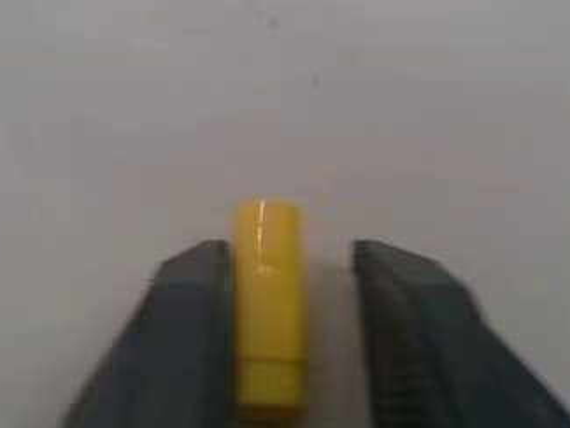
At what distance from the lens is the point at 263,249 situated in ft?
0.307

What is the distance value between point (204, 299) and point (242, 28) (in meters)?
0.089

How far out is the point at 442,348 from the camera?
77 mm

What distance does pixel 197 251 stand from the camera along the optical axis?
0.303ft

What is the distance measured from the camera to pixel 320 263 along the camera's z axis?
0.110 metres

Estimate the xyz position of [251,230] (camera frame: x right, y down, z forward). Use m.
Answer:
(-0.005, 0.002, 0.096)

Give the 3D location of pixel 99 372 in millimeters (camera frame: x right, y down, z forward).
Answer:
(-19, 16, 69)

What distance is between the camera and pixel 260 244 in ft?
0.308

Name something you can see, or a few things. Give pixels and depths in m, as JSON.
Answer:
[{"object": "cap", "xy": [265, 314], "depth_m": 0.088}]

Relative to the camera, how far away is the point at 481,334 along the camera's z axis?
0.261 feet

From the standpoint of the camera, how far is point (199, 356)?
0.222 ft

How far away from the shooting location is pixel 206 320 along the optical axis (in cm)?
7.1
